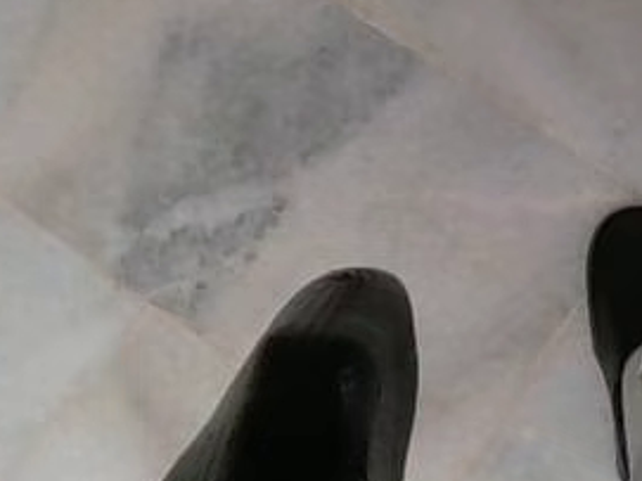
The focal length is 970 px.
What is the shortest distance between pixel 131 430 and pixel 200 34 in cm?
29.2

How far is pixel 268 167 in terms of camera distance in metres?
0.70

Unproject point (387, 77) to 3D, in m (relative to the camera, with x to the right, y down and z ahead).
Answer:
(0.047, -0.113, 0.671)

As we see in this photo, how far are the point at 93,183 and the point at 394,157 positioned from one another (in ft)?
0.74

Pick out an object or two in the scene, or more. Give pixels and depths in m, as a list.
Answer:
- pale marble floor tiles (181, 91): 0.715 m

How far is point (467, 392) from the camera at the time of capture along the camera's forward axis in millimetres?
660

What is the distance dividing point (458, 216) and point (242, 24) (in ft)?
0.68

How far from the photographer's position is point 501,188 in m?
0.65

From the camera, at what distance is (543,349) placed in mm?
645

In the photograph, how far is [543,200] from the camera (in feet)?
2.11

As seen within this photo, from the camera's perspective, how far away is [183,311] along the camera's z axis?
0.72 m

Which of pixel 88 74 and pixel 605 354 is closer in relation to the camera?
pixel 605 354

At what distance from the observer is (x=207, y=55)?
708 millimetres

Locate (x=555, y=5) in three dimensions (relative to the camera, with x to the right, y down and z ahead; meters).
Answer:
(0.159, -0.159, 0.637)

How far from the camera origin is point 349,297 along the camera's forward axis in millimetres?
86

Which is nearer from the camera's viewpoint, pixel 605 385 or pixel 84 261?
pixel 605 385

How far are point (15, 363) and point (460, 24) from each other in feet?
1.36
